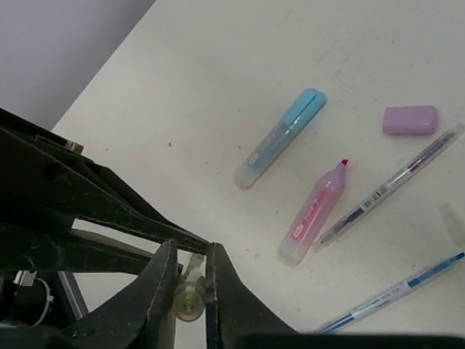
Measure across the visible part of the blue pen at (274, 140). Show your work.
Real size ≈ 12.2 cm
Edges: (237, 183), (319, 92)
Apparent size = sqrt((319 - 237)^2 + (183 - 92)^2) = 122 px
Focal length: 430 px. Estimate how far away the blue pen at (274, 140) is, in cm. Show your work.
Distance = focal length * real size / apparent size = 430 * 12.2 / 122 = 43.0 cm
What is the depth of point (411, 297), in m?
0.325
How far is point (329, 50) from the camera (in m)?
0.447
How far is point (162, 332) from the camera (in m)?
0.098
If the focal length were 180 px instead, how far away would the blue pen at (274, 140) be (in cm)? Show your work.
Distance = focal length * real size / apparent size = 180 * 12.2 / 122 = 18.0 cm
